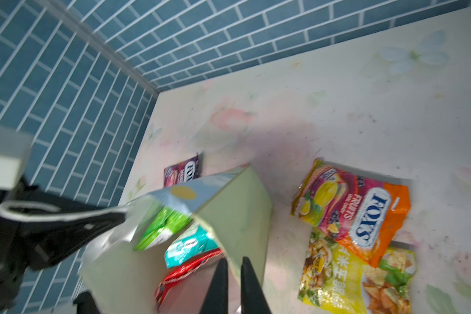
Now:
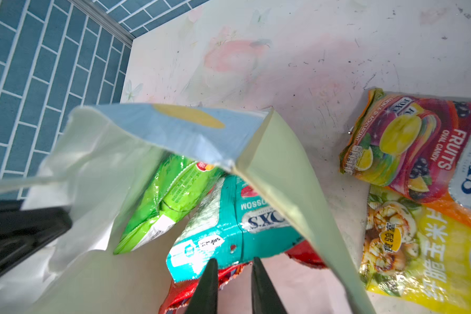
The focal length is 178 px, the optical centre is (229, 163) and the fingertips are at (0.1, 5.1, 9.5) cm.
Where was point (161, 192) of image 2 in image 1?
[167, 213]
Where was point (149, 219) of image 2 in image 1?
[158, 229]
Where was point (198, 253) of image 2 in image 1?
[183, 249]
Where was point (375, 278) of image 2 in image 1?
[307, 293]
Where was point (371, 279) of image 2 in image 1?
[305, 294]
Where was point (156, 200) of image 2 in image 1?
[164, 218]
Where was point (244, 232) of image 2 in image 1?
[207, 238]
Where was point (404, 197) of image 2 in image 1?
[327, 236]
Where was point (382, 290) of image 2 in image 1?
[310, 302]
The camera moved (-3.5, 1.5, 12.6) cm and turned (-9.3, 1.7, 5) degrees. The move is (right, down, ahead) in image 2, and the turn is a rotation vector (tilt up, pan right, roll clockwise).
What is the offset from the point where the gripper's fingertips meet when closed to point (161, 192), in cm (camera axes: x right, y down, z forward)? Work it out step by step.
In image 1: (167, 213)
Lens distortion: small
Corrected for the turn = (167, 213) rotated by (9.3, -1.7, -5) degrees = (166, 189)
Shift in x = 166 − 161 = 5 px, too small to triangulate
Estimated depth ≈ 14.5 cm
Right of the camera ≈ -5.5 cm
Down from the camera ≈ 2.2 cm
From the fingertips = (right, down, depth) − fingertips = (-5.5, 2.2, 14.5) − (0.1, 5.1, 9.5) = (-5.6, -2.9, 5.0) cm
If I closed now, would that point be between the fingertips? no
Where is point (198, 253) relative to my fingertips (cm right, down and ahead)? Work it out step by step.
In image 1: (183, 249)
Lens distortion: small, but non-square pixels can throw off triangulation
Estimated depth ≈ 13.1 cm
Right of the camera ≈ -2.3 cm
Down from the camera ≈ 6.2 cm
From the fingertips = (right, down, depth) − fingertips = (-2.3, 6.2, 13.1) − (0.1, 5.1, 9.5) = (-2.4, 1.1, 3.6) cm
If I closed now, would that point be between the fingertips? no
